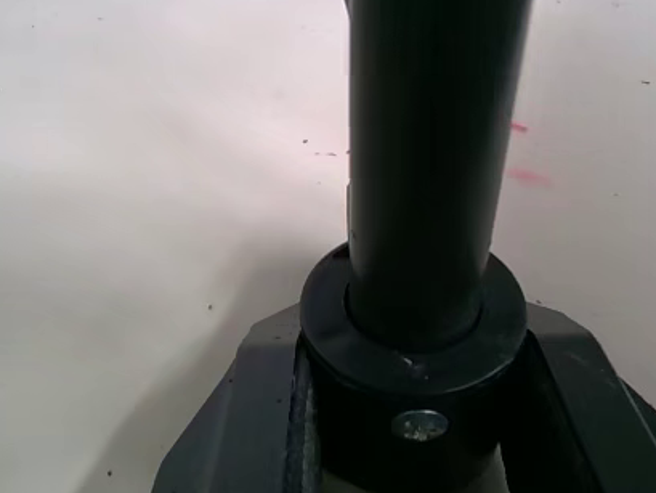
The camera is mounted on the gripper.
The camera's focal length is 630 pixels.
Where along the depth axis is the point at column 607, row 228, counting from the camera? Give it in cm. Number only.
12.6
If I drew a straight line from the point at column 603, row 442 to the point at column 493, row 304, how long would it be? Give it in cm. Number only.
2.1
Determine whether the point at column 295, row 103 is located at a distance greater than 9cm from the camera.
yes
